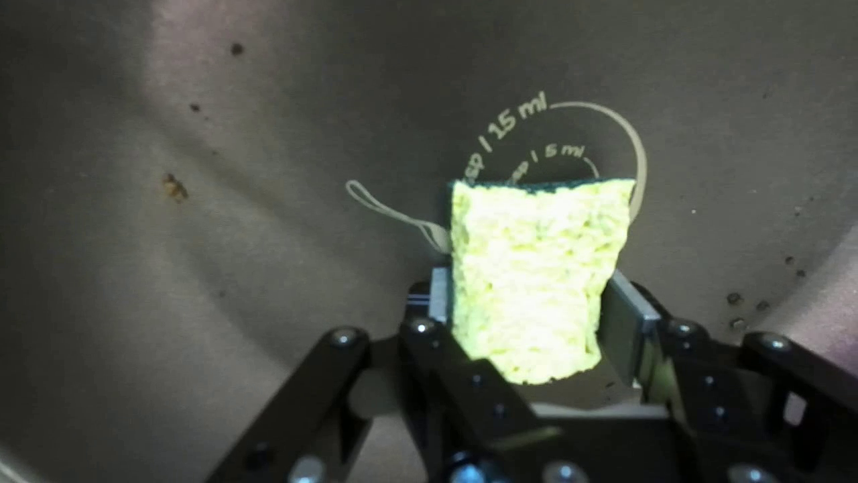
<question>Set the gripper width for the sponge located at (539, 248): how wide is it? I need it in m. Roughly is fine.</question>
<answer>0.05 m</answer>
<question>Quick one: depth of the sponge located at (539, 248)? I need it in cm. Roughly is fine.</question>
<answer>14 cm</answer>
